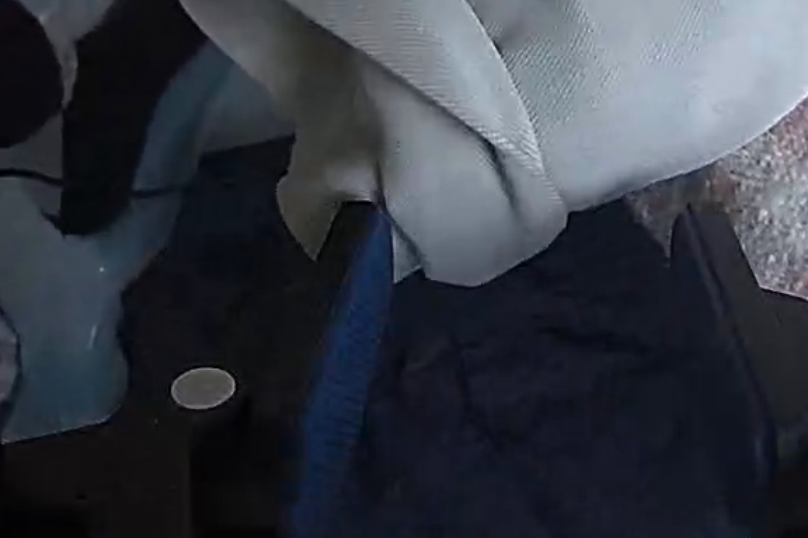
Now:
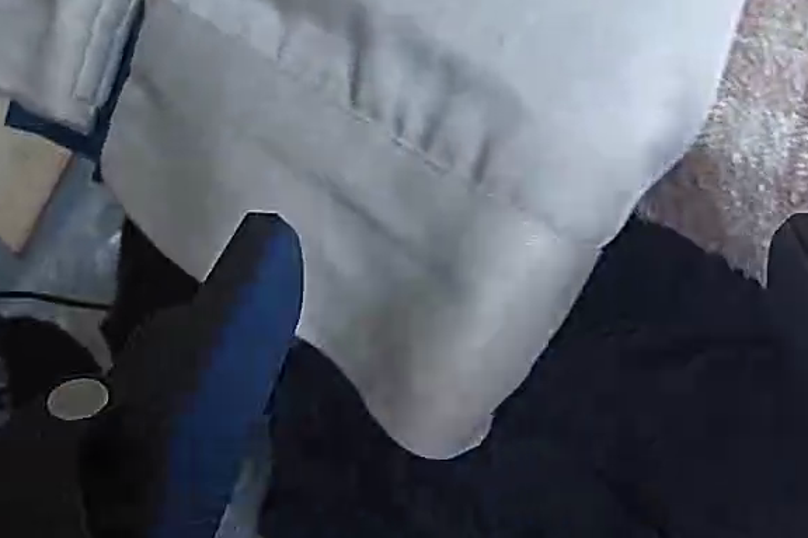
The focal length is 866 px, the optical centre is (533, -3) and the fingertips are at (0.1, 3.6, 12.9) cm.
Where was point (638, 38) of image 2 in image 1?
[738, 18]
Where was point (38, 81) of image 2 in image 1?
out of view
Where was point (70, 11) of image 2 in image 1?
out of view
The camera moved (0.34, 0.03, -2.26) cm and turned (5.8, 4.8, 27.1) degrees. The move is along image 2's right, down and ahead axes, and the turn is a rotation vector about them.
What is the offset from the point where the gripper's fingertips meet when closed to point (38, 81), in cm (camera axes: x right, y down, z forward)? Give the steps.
Same point in image 1: out of view, so can't triangulate
Depth by eye ≈ 22.8 cm
Right of the camera ≈ -14.8 cm
Down from the camera ≈ 2.5 cm
Offset = (right, down, depth) − fingertips = (-14.8, 2.5, 22.8) − (0.1, 3.6, 12.9) = (-14.9, -1.1, 9.9) cm
Between the fingers? no
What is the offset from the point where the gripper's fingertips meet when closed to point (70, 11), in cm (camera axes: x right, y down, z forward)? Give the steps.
Same point in image 1: out of view, so can't triangulate
Depth by eye ≈ 22.8 cm
Right of the camera ≈ -13.6 cm
Down from the camera ≈ 0.4 cm
Offset = (right, down, depth) − fingertips = (-13.6, 0.4, 22.8) − (0.1, 3.6, 12.9) = (-13.7, -3.2, 9.9) cm
Between the fingers? no
